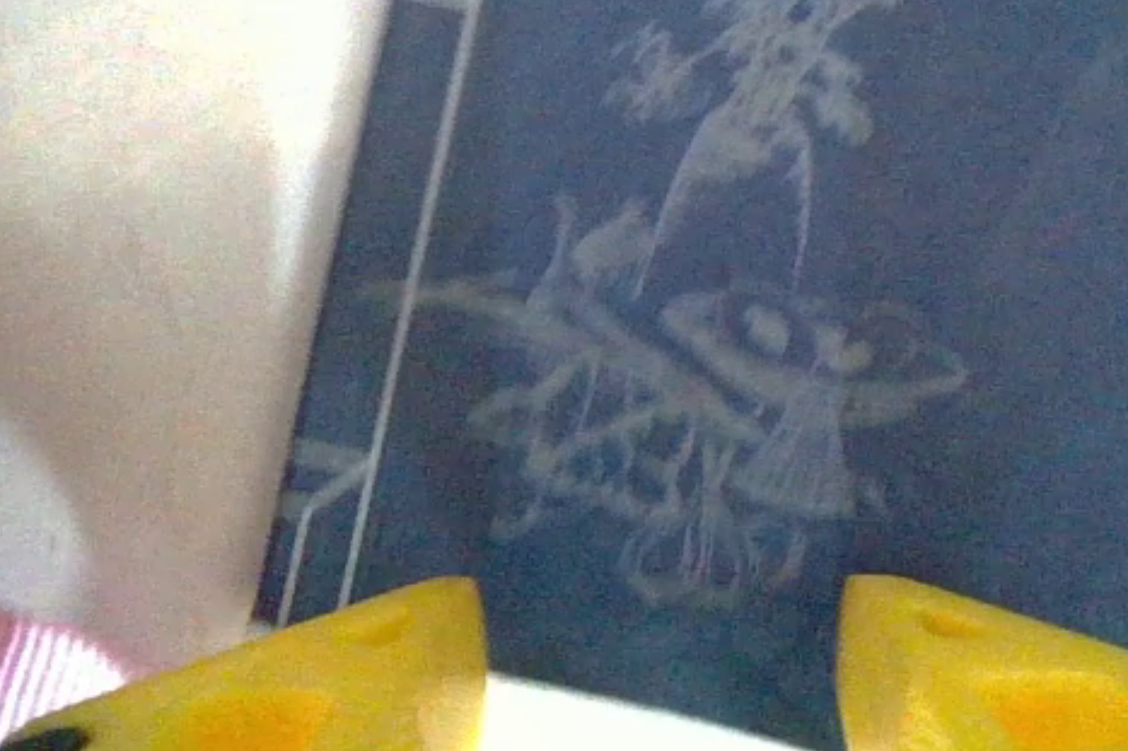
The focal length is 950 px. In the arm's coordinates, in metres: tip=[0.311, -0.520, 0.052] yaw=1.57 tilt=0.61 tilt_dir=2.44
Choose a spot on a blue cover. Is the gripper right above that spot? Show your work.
Blue cover: at (870, 225)
Going straight down, the gripper lands at: (635, 607)
Error right in the picture: about 0.022 m
Error up in the picture: about 0.039 m
Picture right, in the arm's axes = (cos(yaw), sin(yaw)) = (cos(1.57), sin(1.57)) = (0.001, 1.000)
Picture up, in the arm's axes = (-sin(yaw), cos(yaw)) = (-1.000, 0.001)
Move = error right * picture right + error up * picture up = 0.022 * (0.001, 1.000) + 0.039 * (-1.000, 0.001) = (-0.039, 0.022) m
New position = tip + move = (0.311, -0.520) + (-0.039, 0.022) = (0.272, -0.498) m
Length of the move = sqrt((-0.039)^2 + 0.022^2) = 0.045 m
Lined up (within 0.02 m)? 0.045 >= 0.02, so no
